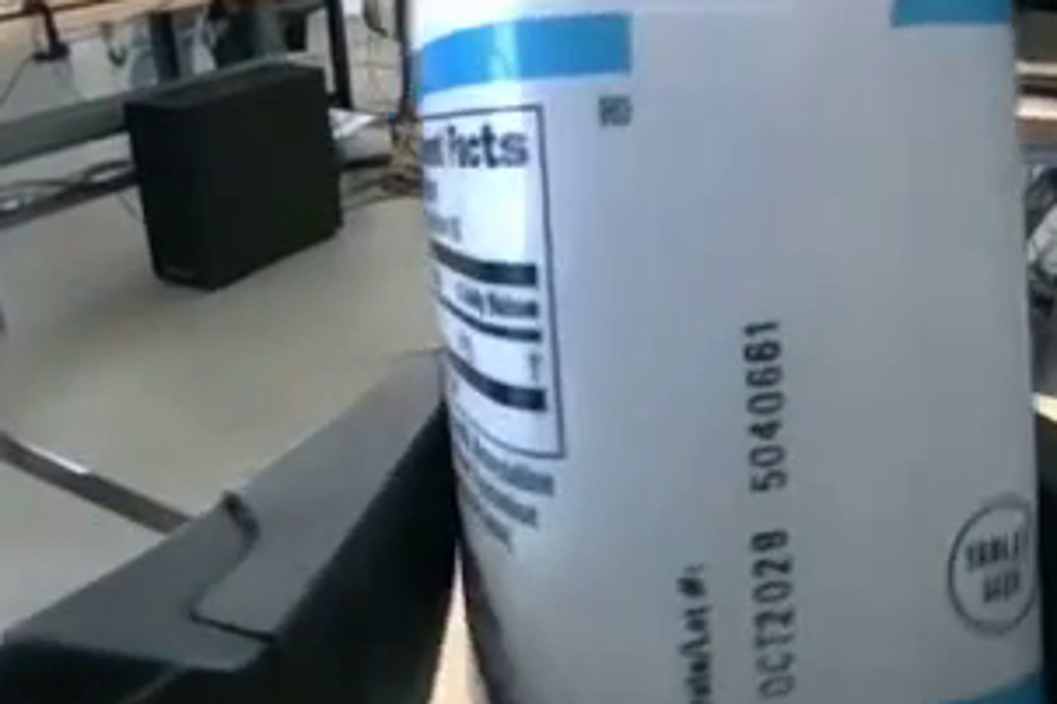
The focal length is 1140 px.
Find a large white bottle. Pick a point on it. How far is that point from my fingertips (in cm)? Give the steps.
Where the fingertips would meet: at (704, 417), depth ≈ 11.0 cm
Large white bottle: at (698, 281), depth ≈ 6.7 cm
Forward = object depth − fingertip depth = 6.7 − 11.0 = -4.3 cm
Right of the fingertips ≈ -0.4 cm
Down from the fingertips ≈ -1.5 cm
Straight-line distance = √(forward² + right² + down²) = √((-4.3)² + (-0.4)² + (-1.5)²) = 4.6 cm
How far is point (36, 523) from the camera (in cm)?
220.6
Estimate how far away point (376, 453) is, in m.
0.082
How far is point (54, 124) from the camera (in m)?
3.398
